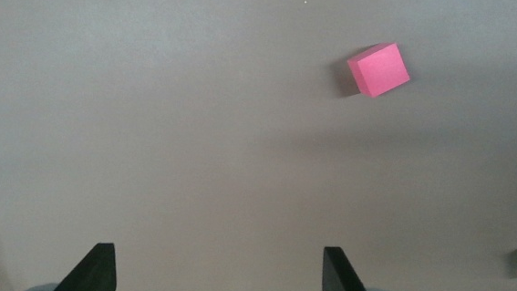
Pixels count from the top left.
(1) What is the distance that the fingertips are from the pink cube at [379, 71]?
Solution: The fingertips are 43.1 centimeters from the pink cube at [379, 71].
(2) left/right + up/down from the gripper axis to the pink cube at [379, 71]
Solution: The sideways and vertical offset from the gripper's axis to the pink cube at [379, 71] is 20.9 centimeters right and 12.0 centimeters up.
